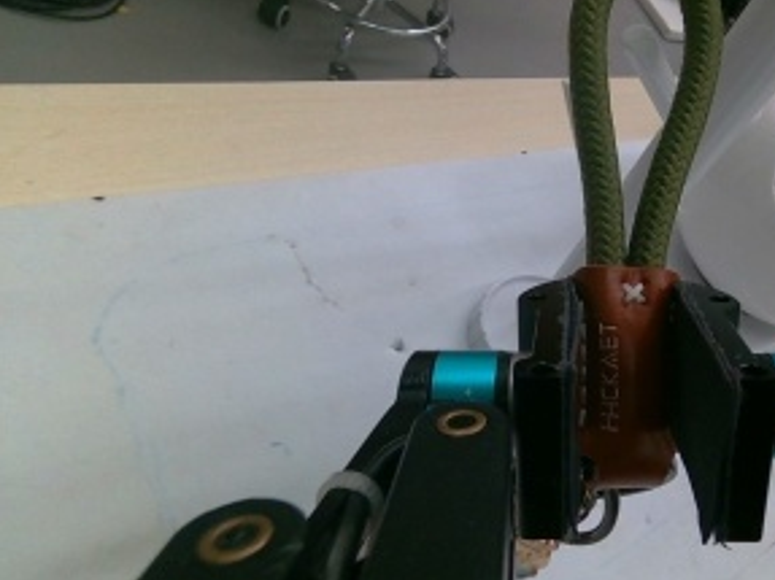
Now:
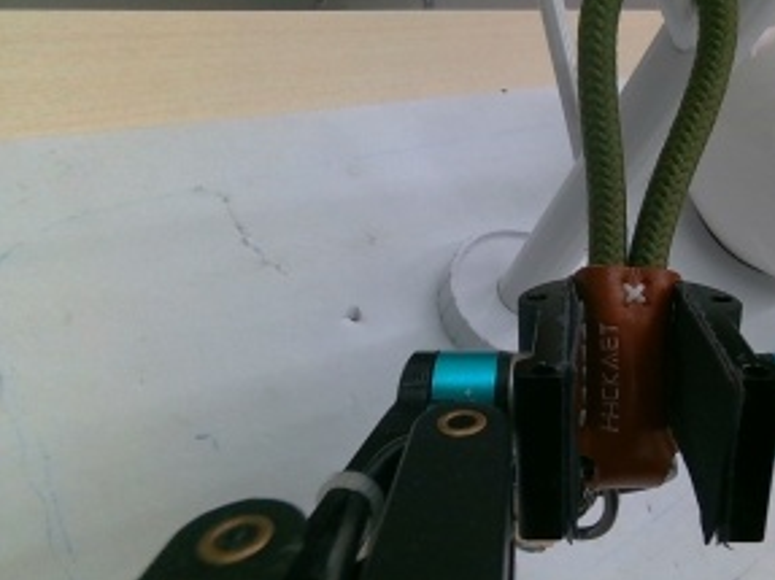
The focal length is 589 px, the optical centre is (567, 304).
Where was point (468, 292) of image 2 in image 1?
[495, 328]
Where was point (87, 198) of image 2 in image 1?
[184, 243]
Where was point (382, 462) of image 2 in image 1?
on the gripper
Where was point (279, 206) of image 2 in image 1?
[336, 252]
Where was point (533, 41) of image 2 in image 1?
[549, 107]
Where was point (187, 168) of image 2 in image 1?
[262, 219]
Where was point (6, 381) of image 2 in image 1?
[125, 393]
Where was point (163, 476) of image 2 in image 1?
[245, 475]
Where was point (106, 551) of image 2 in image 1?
hidden
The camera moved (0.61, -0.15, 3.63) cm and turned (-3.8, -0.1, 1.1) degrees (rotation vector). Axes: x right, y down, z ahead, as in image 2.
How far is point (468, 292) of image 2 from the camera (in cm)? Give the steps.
Same point in image 1: (495, 328)
Lens distortion: small
With the camera's turn undone = (495, 328) rotated by (3.8, 0.1, -1.1) degrees = (496, 290)
Parallax in x = 496 − 468 = 28 px
Pixels from centre = 496 − 567 = -71 px
Depth = (focal length × move right − pixels from centre × move ahead) ÷ parallax = (589 × 0.61 − (-71) × 3.63) ÷ 28 = (359.29 − (-257.73)) ÷ 28 = 617.02 ÷ 28 = 22.0 cm
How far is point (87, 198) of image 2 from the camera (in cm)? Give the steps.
Same point in image 1: (184, 243)
Lens distortion: small
With the camera's turn undone = (184, 243) rotated by (3.8, 0.1, -1.1) degrees = (181, 211)
Parallax in x = 181 − 87 = 94 px
Pixels from centre = 181 − 567 = -386 px
Depth = (focal length × move right − pixels from centre × move ahead) ÷ parallax = (589 × 0.61 − (-386) × 3.63) ÷ 94 = (359.29 − (-1401.18)) ÷ 94 = 1760.47 ÷ 94 = 18.7 cm
